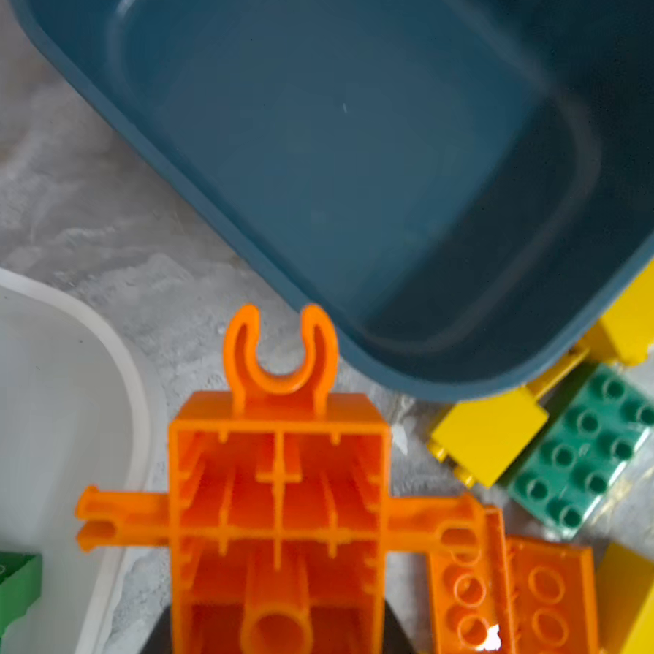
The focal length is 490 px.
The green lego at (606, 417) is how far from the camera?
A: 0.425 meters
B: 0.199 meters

B

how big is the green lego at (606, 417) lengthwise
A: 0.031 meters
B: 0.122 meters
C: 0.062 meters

C

